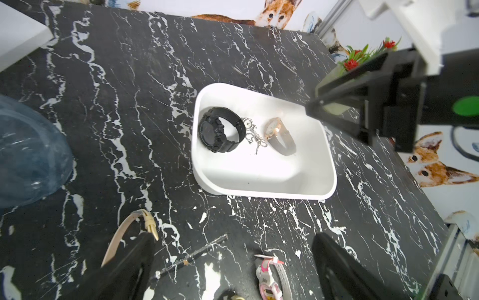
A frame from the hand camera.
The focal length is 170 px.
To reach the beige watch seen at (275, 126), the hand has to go right.
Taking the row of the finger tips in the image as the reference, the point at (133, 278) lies below it.
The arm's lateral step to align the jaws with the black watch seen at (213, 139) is 1.2 inches left.
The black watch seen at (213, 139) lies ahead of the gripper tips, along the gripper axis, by 6.5 inches.
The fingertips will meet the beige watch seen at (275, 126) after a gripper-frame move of 3.1 inches right, 1.0 inches down and 9.5 inches forward.
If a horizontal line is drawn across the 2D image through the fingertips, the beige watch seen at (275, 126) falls above it.
